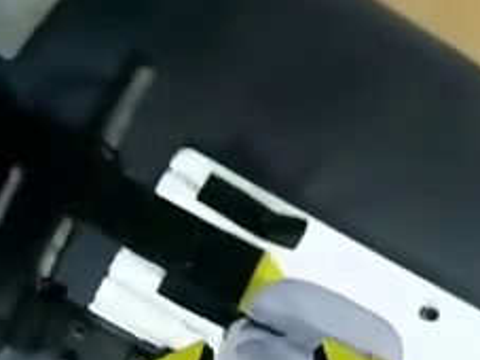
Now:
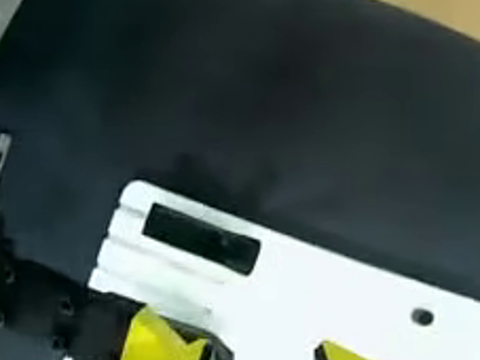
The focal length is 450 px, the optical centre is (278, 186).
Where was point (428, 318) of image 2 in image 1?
[434, 315]
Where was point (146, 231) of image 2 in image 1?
[201, 197]
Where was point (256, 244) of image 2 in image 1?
[301, 224]
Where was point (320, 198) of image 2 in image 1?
[353, 193]
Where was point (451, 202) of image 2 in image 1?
[464, 216]
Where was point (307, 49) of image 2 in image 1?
[359, 60]
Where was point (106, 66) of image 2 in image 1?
[171, 38]
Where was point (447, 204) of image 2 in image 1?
[460, 217]
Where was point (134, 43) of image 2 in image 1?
[200, 22]
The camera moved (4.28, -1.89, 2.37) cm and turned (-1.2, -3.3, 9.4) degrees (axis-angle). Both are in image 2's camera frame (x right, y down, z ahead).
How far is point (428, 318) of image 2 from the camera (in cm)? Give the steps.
Same point in image 1: (434, 315)
Lens distortion: too large to triangulate
Depth: about 25.2 cm
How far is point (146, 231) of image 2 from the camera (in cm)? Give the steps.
Same point in image 1: (201, 197)
Lens distortion: small
Without the rotation = (201, 197) rotated by (1.2, 3.3, -9.4) degrees = (229, 198)
Disparity in x = 229 - 146 = 83 px
Pixels from centre = 229 - 278 = -49 px
Depth = (focal length * move right - pixels from centre * move ahead) / disparity = (450 * 4.28 - (-49) * 2.37) / 83 = (1926 - (-116.13)) / 83 = 2042.13 / 83 = 24.6 cm
